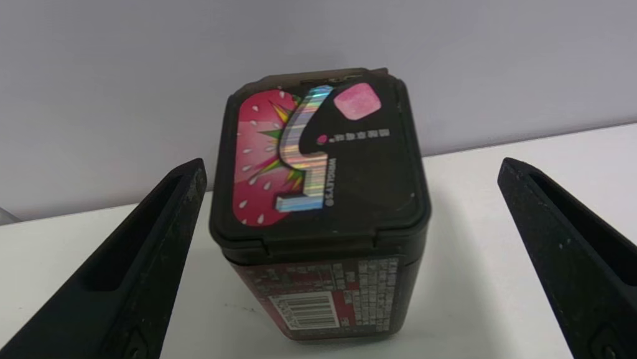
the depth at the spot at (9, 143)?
14.3 cm
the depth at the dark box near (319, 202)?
7.5 cm
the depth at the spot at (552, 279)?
9.2 cm
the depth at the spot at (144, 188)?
17.5 cm
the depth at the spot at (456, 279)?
15.2 cm
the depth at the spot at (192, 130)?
15.1 cm
